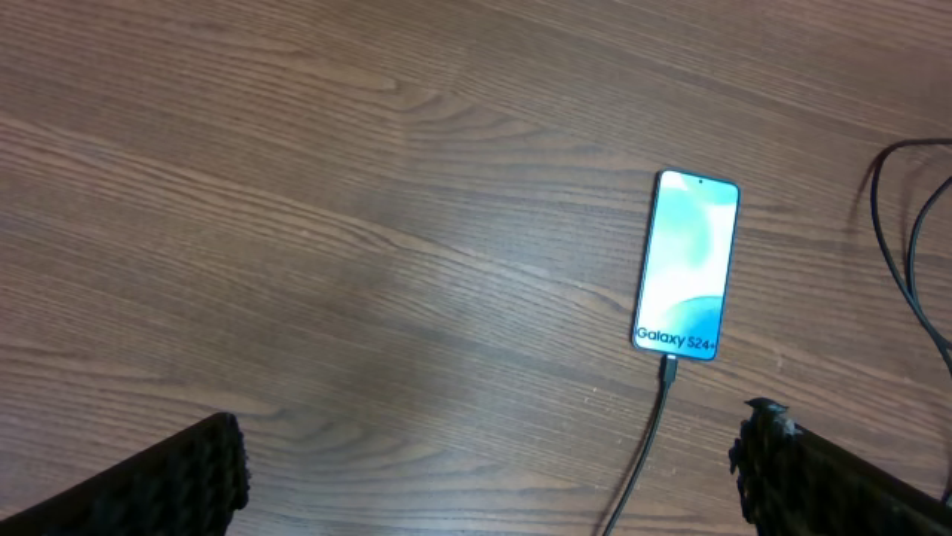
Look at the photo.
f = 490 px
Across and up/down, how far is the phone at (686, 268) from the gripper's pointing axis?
Move 17.9 cm to the right and 11.0 cm down.

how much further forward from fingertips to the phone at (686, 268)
Roughly 30.1 cm.

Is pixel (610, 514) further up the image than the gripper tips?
No.

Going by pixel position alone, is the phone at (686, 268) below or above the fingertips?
In the picture, the phone at (686, 268) is above the fingertips.

